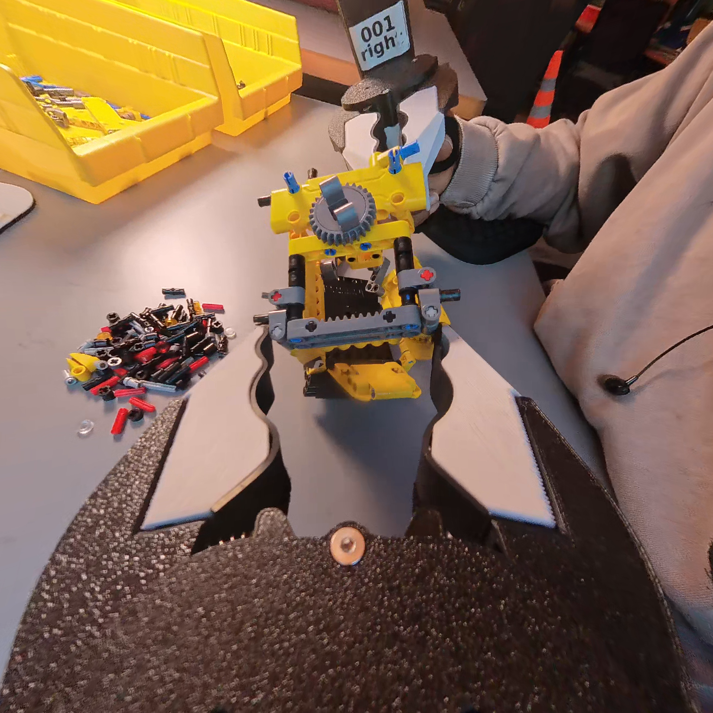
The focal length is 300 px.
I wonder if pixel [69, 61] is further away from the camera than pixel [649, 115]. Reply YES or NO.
YES
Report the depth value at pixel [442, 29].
972 millimeters
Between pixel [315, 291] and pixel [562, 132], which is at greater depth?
pixel [562, 132]
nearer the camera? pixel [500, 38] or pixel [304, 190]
pixel [304, 190]
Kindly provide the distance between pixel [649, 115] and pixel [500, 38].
959 millimeters
